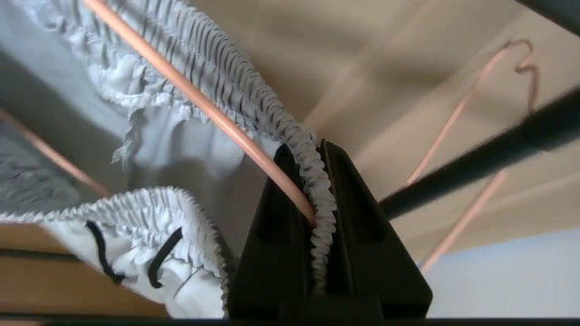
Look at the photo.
**Question:** From the camera's viewpoint, is point 316,52 closer in than point 111,306? Reply YES or NO.
**Answer:** YES

**Question:** Order point 343,20 and point 16,246 by distance to the camera: which is closest?
**Answer:** point 343,20

**Question:** What is the depth value of point 523,228?
**Answer:** 0.823 metres

**Question:** Is point 475,277 nearer to the camera than point 504,32, or the other way round?
**Answer:** point 504,32

**Question:** What's the as-the-crow-flies distance from point 523,228 to point 504,32?
**Answer:** 0.661 metres

**Question:** Point 16,246 and point 111,306: distance?
**Answer:** 0.309 metres

**Question:** Please determine how far apart point 343,20 and point 316,52 are.
**Answer:** 0.064 metres

